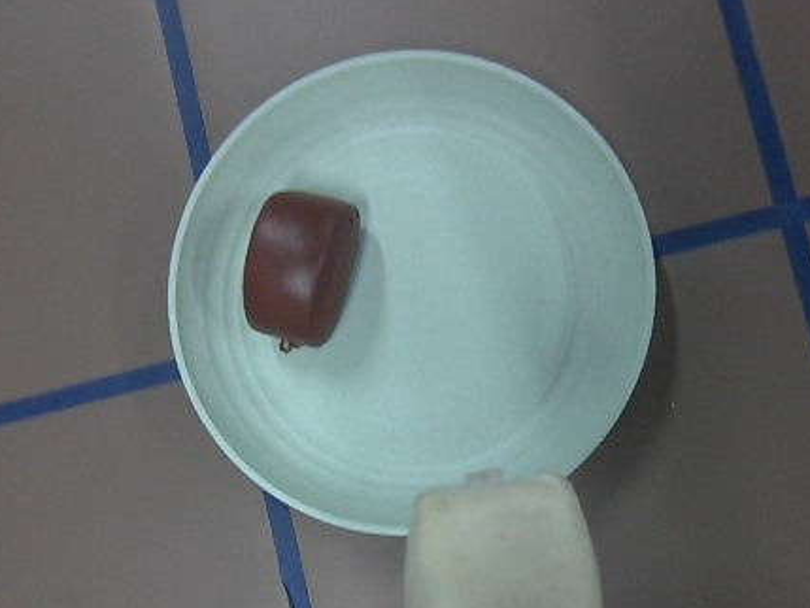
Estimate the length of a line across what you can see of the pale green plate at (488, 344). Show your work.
True size ≈ 19.8 cm
Opposite edges: (179, 369), (636, 200)
Size in the image = sqrt((636 - 179)^2 + (369 - 200)^2) = 487 px
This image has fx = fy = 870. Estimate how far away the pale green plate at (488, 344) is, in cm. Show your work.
Distance = focal length * true size / size in the image = 870 * 19.8 / 487 = 35.4 cm
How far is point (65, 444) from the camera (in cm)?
39.1
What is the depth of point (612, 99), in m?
0.374
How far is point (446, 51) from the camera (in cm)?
38.2
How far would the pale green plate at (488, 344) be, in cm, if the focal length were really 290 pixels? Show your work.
Distance = focal length * true size / size in the image = 290 * 19.8 / 487 = 11.8 cm
